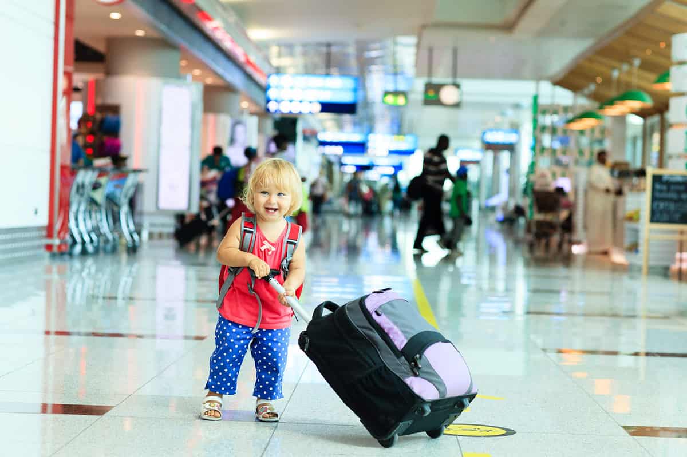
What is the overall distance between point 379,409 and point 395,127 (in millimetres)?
46480

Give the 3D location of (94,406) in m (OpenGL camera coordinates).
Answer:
(-0.95, -0.68, -3.51)

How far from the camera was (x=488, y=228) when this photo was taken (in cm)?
2920

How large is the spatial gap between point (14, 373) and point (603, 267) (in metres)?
9.54

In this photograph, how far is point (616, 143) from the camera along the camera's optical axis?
2478 centimetres

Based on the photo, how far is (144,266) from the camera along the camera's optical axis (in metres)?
9.88

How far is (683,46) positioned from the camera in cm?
1096

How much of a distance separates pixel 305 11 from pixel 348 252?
20.3 feet

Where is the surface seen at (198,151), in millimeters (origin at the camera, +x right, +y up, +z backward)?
(-2572, 1365, -16375)

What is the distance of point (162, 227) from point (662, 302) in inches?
405

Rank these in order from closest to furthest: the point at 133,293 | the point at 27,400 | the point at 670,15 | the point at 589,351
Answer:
1. the point at 27,400
2. the point at 589,351
3. the point at 133,293
4. the point at 670,15

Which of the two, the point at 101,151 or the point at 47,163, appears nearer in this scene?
the point at 47,163

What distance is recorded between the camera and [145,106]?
15531mm

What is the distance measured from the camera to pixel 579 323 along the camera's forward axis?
6.50 m

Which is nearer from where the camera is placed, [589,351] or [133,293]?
[589,351]

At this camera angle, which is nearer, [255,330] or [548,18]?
[255,330]

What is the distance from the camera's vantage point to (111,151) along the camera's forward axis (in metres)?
14.2

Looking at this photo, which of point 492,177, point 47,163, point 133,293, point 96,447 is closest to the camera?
point 96,447

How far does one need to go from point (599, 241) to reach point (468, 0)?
5.45 m

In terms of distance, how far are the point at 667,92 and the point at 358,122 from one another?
27.1 metres

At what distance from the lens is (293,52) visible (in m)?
23.3

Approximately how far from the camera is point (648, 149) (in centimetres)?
2469

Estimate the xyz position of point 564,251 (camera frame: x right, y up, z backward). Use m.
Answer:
(3.85, -0.40, -16.06)
